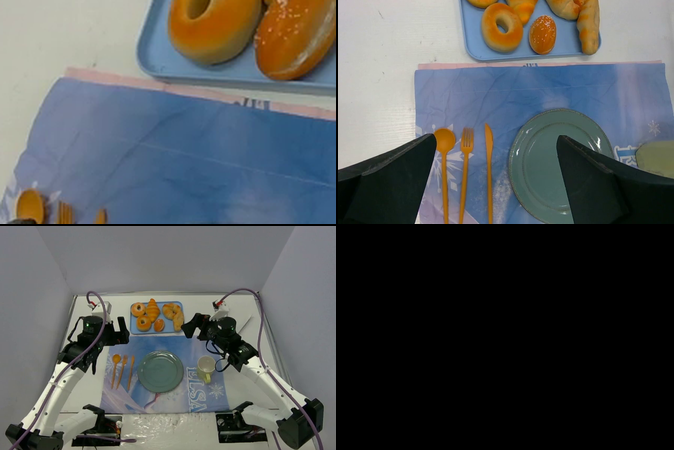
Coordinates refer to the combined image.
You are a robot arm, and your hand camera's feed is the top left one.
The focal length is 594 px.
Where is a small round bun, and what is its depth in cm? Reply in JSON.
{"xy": [299, 27], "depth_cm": 42.3}
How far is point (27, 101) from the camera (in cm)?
61.3
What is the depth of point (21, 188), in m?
0.565
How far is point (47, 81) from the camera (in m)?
0.608
